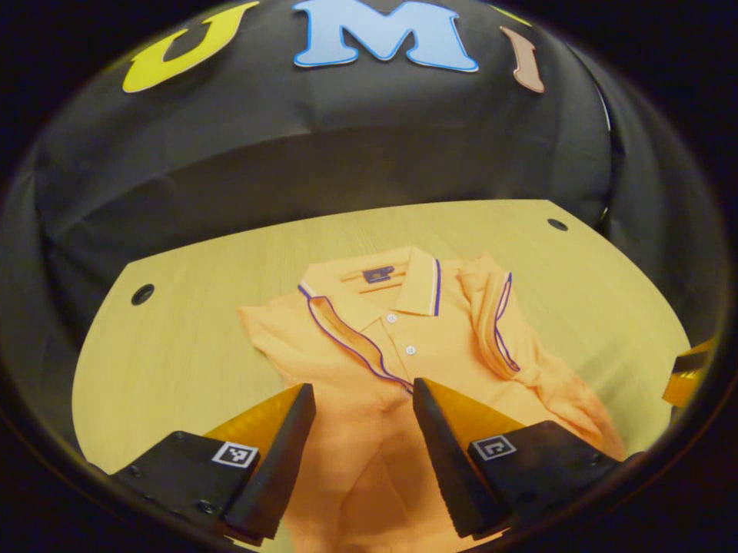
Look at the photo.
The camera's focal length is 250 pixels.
The camera sees the spot at <540, 198> at a depth of 484 millimeters.
The actual distance between the orange shirt seen at <397, 360> and the pale wooden table seen at <190, 307> is close to 288 millimeters.
Comparing how far the spot at <291, 408> and the pale wooden table seen at <190, 307> are from the camera, the farther is the pale wooden table seen at <190, 307>.
